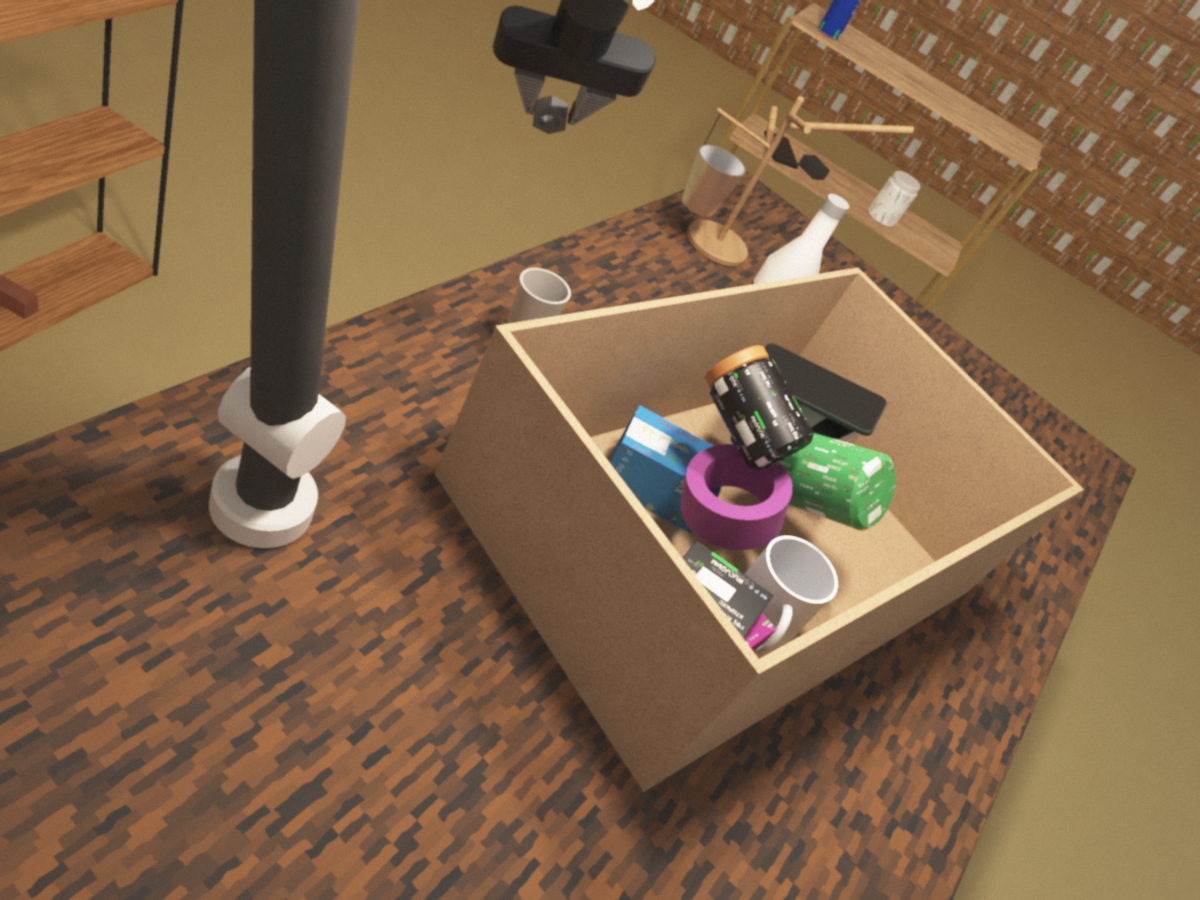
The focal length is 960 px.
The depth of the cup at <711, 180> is 148 centimetres.
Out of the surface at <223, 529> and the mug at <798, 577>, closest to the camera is the surface at <223, 529>.
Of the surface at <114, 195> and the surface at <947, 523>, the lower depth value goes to the surface at <947, 523>.
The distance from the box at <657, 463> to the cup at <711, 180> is 60 centimetres.
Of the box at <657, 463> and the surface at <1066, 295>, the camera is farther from the surface at <1066, 295>.
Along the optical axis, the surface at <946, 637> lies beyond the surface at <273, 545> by 29 centimetres.
